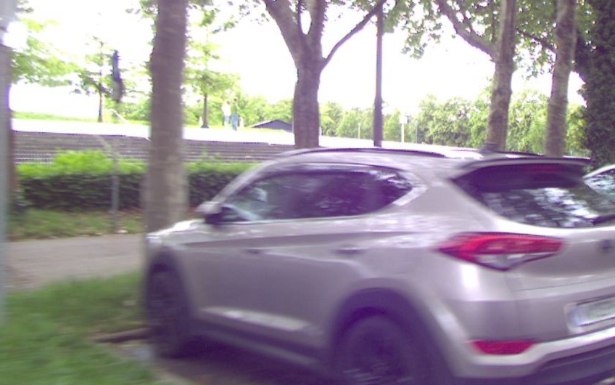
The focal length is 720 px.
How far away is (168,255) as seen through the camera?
238 inches

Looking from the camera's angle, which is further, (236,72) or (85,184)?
(236,72)

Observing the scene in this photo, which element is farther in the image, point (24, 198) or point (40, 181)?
point (40, 181)

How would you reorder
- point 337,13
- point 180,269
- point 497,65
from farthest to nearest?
point 337,13 > point 497,65 > point 180,269

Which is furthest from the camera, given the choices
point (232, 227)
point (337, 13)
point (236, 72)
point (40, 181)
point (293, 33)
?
point (236, 72)

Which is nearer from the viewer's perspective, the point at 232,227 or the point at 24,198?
the point at 232,227

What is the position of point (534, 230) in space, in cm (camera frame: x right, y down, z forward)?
(115, 19, 360)

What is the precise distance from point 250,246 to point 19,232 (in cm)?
864

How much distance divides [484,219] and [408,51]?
98.0 ft

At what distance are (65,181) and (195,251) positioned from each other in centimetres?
1026

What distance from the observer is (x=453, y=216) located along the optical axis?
3.76 meters

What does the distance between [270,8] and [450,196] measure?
14.4 m

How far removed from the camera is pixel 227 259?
17.5ft

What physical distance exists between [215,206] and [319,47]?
1215 centimetres

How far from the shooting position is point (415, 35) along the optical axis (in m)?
30.6

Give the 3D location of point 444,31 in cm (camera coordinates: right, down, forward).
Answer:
(621, -697, 3179)

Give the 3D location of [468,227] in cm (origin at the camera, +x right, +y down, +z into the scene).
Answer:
(84, 17, 369)

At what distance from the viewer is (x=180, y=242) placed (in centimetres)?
593

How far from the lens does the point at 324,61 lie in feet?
55.2

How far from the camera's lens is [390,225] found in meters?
4.02

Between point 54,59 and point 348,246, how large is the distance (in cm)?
3514

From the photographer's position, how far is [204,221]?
18.7 ft

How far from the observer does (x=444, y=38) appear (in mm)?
31921
